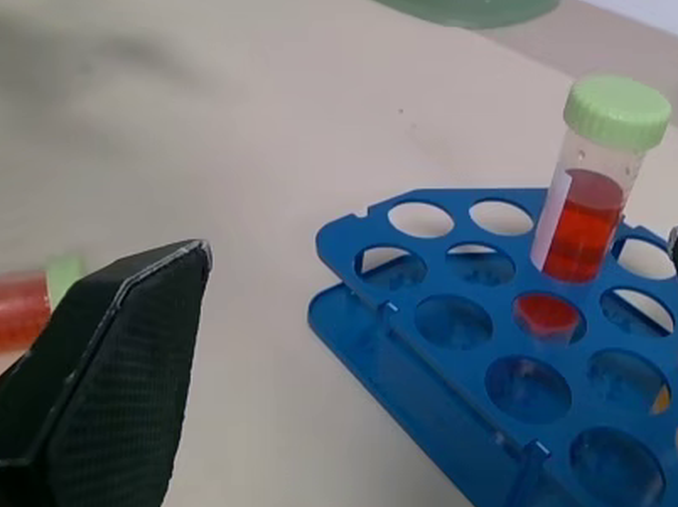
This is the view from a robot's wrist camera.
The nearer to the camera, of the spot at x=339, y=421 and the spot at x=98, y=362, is the spot at x=98, y=362.
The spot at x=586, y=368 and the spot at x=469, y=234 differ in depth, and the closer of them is the spot at x=586, y=368.
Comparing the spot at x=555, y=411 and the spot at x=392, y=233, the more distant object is the spot at x=392, y=233.
